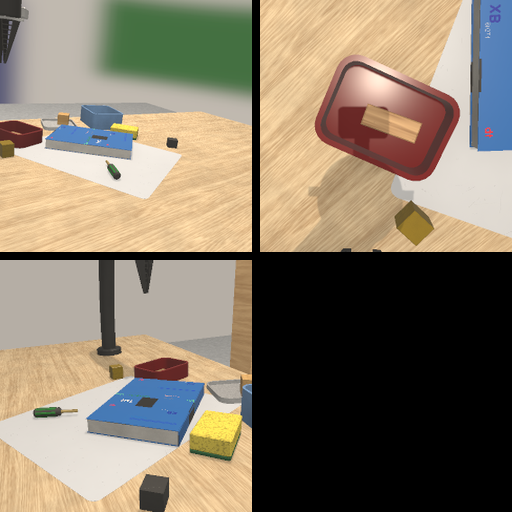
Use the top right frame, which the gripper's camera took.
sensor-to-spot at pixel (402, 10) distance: 0.324 m.
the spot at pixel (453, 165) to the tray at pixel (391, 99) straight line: 0.105 m.
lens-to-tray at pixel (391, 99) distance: 0.329 m.
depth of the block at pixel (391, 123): 0.317 m.
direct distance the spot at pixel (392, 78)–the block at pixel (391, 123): 0.049 m.
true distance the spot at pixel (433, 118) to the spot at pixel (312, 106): 0.136 m.
